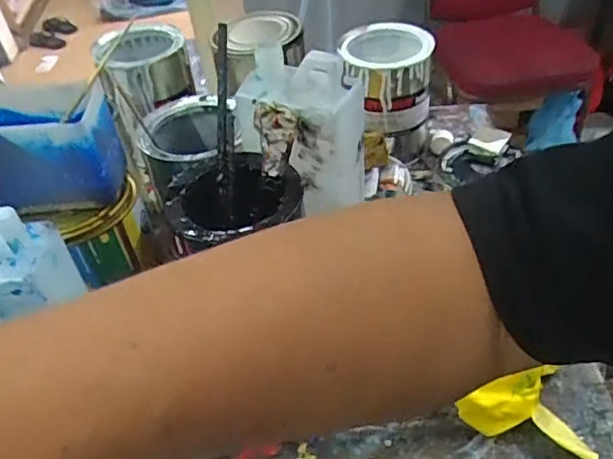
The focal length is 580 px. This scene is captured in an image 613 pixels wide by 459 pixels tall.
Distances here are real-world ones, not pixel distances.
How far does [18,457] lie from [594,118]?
2279mm

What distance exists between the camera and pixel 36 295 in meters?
0.36

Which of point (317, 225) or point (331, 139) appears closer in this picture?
point (317, 225)

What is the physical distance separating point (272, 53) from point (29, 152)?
19.6 centimetres

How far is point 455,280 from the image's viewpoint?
22.8 cm

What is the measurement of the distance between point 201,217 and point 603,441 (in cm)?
36.6

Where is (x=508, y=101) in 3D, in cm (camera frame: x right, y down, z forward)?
(62.1, -39.4, 178.4)

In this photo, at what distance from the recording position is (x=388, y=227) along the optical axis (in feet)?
0.76

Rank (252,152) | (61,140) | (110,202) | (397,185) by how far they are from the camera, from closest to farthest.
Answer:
(61,140) → (110,202) → (252,152) → (397,185)

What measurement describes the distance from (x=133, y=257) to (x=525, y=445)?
342 millimetres

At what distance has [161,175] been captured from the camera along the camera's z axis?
1.695ft

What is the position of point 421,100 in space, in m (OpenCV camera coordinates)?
(0.131, -0.148, 0.663)

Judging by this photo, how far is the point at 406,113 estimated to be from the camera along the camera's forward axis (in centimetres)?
66.6

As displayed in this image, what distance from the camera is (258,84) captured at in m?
0.47

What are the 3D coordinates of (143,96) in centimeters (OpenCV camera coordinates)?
(-18.2, -14.8, 64.4)

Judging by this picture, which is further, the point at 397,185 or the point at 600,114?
the point at 600,114

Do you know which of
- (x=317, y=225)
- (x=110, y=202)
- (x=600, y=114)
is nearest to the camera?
(x=317, y=225)

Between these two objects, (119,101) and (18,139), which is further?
(119,101)

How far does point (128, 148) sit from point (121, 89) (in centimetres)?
8.7

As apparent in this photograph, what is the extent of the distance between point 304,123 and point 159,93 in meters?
0.30

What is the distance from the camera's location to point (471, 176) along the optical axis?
2.093ft

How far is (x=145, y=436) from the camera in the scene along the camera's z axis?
14.7 centimetres

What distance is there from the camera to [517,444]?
451mm
